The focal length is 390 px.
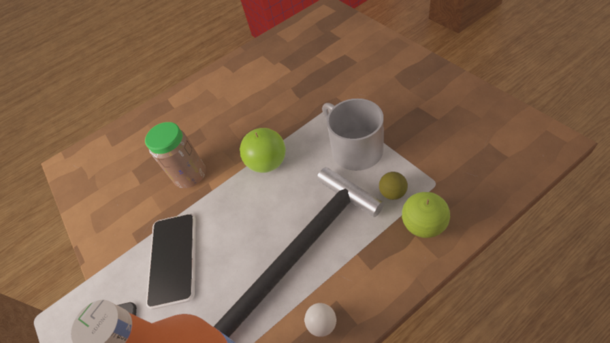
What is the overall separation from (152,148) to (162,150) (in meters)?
0.01

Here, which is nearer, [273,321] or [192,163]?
[273,321]

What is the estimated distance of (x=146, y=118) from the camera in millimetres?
804

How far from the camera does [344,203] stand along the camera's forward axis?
23.07 inches

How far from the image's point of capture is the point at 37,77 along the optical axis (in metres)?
2.27

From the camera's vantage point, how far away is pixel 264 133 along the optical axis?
2.069 feet

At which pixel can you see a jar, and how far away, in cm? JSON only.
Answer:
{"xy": [175, 154], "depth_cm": 60.6}

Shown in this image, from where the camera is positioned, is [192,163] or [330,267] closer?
[330,267]

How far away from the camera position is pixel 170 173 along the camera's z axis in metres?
0.64

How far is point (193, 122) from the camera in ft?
2.54

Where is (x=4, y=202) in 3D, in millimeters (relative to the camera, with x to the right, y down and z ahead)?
(-1335, 138, 1732)

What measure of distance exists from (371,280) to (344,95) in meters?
0.36

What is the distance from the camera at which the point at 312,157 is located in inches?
26.47

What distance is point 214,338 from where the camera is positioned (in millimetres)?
336

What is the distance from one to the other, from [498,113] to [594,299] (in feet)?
2.71

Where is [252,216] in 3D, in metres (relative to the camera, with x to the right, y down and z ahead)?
(-0.084, 0.072, 0.623)

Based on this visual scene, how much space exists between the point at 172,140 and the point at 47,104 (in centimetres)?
194.0

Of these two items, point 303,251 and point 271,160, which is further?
point 271,160

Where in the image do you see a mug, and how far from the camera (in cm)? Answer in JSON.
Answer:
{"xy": [355, 126], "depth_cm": 67.7}

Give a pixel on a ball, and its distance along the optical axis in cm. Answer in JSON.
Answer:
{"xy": [320, 320], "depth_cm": 47.6}

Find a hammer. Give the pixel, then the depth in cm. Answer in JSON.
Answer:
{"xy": [299, 246], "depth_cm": 55.3}
